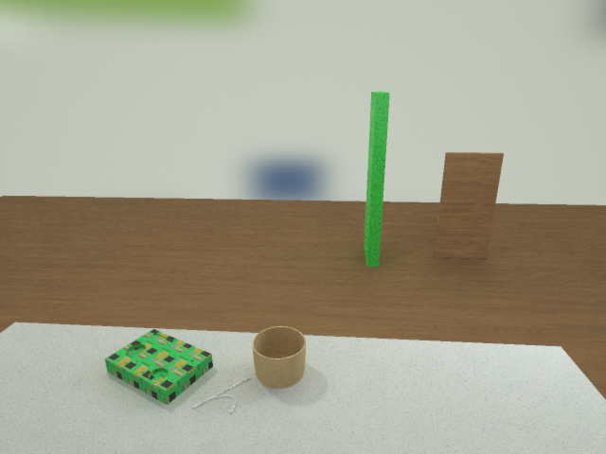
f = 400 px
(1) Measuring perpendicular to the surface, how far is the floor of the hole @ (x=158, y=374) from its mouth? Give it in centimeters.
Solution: 1.0
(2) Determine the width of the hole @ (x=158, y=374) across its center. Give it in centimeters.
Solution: 4.4
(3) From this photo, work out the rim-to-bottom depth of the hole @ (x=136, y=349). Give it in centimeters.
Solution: 1.2
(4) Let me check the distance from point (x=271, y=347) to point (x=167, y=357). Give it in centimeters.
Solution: 25.9
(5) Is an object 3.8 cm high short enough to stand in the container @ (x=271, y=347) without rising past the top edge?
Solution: Yes.
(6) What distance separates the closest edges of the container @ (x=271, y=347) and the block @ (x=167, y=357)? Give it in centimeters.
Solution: 10.9
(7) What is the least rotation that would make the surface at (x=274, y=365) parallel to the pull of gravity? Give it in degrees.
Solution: 1
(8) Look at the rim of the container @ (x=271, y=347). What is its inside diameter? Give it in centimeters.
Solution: 12.4
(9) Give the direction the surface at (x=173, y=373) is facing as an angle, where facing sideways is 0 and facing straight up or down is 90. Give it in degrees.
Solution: 89
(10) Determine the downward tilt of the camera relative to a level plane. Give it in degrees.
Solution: 20
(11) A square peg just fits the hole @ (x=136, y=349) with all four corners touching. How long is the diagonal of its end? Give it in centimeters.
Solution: 4.7
